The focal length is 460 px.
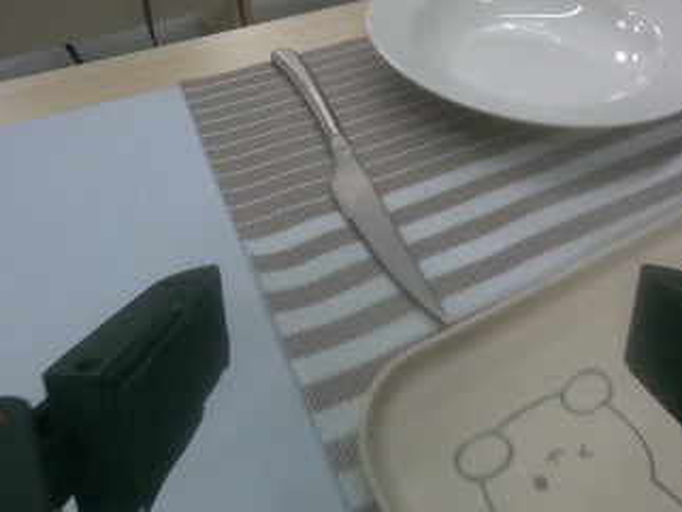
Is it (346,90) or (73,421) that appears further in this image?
(346,90)

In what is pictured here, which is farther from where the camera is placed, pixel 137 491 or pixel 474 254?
pixel 474 254

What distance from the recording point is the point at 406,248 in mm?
210

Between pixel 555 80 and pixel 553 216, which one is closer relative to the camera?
pixel 553 216

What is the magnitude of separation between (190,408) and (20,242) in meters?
0.198

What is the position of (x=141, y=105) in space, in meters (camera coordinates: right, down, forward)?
(-0.122, -0.092, 0.295)

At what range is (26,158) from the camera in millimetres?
268

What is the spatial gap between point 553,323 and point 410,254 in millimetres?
67

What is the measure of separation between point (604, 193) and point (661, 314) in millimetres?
171

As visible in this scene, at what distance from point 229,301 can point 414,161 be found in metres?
0.122

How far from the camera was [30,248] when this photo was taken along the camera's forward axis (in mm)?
227

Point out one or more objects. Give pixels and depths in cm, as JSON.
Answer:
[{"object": "desk", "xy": [69, 214], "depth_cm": 24.0}, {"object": "knife", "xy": [361, 193], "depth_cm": 23.1}, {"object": "printed bear", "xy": [559, 449], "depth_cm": 15.3}, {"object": "white plate", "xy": [546, 54], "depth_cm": 29.7}, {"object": "striped placemat", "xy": [527, 214], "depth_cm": 21.9}]

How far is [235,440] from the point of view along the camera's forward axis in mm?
166

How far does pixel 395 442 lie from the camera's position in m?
0.158

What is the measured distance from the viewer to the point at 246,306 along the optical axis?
19.9 centimetres

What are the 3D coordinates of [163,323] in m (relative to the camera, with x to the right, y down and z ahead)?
(-0.028, 0.011, 0.075)

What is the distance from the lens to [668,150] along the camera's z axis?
0.240 m

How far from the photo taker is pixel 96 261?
219 millimetres
